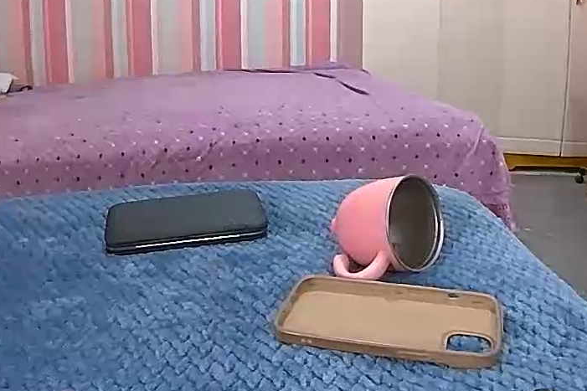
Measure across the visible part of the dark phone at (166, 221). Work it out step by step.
Real size ~ 15.4 cm
Edges: (104, 229), (265, 211)
Size in pixels = sqrt((265 - 104)**2 + (229 - 211)**2) = 162 px
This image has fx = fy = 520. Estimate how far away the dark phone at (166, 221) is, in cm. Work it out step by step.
Depth = focal length * real size / size in pixels = 520 * 15.4 / 162 = 49.4 cm
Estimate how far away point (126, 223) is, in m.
0.470
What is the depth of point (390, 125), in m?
1.126
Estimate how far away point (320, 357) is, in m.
0.314
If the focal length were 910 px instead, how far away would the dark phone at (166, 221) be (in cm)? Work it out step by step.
Depth = focal length * real size / size in pixels = 910 * 15.4 / 162 = 86.5 cm
